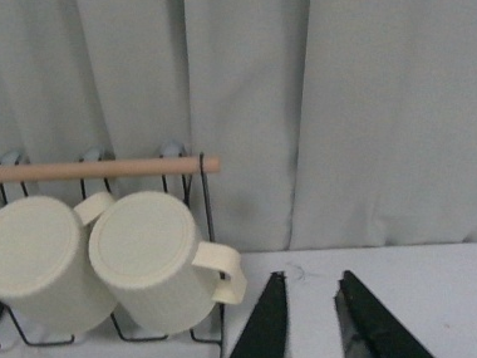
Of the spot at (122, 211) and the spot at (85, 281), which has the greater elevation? The spot at (122, 211)
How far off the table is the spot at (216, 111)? 0.195 metres
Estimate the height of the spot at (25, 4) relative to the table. 0.293 metres
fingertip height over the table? 0.305 metres
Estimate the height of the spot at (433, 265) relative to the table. 0.000 metres
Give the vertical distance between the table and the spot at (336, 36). 0.260 metres
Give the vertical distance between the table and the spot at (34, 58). 0.252 metres
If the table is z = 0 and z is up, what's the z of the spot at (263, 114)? 0.186 metres
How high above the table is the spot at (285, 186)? 0.104 metres
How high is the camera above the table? 0.377 metres
